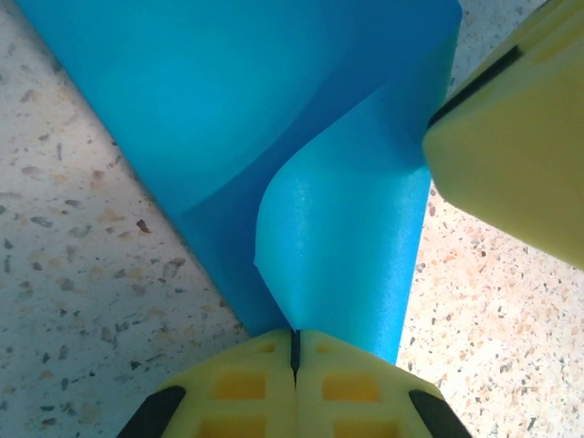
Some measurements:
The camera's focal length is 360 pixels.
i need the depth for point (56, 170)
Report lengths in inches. 3.0 in
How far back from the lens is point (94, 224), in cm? 8.0 cm
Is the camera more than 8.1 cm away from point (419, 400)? No
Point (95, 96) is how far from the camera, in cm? 7.7 cm
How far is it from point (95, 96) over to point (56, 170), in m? 0.018 m
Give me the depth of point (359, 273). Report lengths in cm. 9.7 cm
